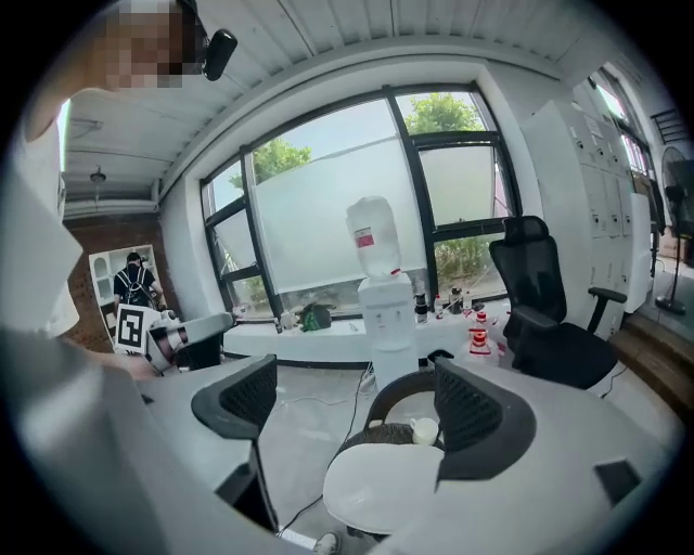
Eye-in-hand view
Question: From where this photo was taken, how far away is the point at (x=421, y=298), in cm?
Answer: About 123.7 centimeters.

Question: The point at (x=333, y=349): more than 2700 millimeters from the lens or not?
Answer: No.

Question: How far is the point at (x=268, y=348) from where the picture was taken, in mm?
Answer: About 1624 millimeters.

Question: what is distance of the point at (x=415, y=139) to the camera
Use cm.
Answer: About 109.7 centimeters.

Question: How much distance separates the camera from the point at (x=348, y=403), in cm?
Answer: About 105.7 centimeters.

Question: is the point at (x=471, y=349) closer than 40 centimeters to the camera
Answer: No.

